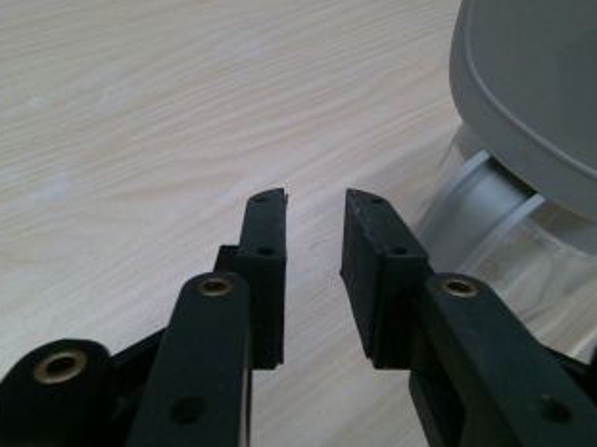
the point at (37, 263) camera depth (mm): 186
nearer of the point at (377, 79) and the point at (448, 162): point at (448, 162)
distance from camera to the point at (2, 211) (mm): 200
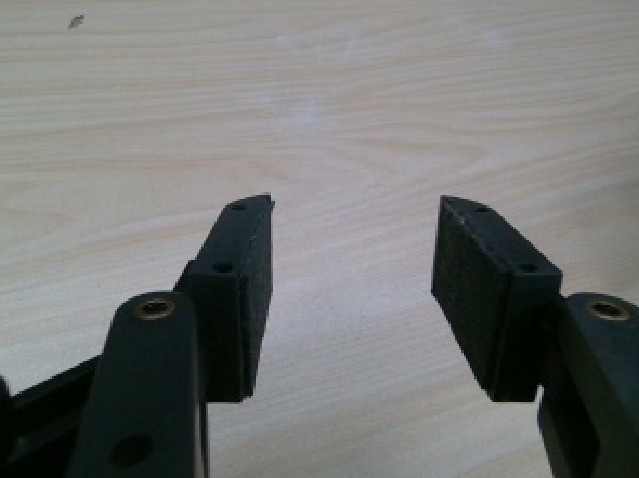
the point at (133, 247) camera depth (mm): 182
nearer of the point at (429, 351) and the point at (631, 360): point at (631, 360)
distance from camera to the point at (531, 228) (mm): 219
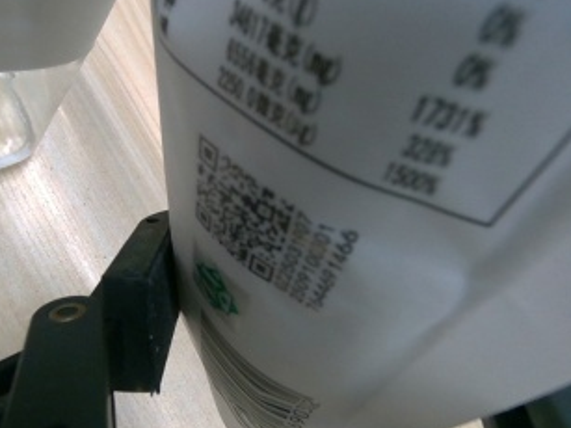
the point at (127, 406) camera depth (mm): 151
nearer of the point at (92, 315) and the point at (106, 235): point at (92, 315)
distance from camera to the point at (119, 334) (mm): 75
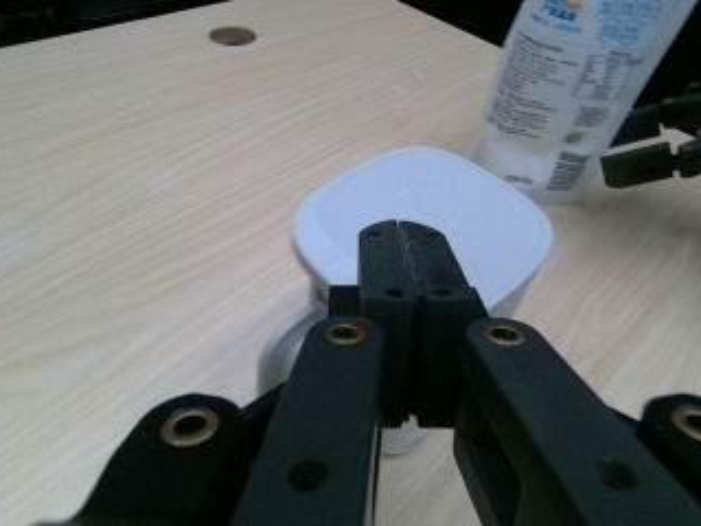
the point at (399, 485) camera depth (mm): 214
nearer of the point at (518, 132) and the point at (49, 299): point at (49, 299)
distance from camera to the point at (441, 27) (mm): 587
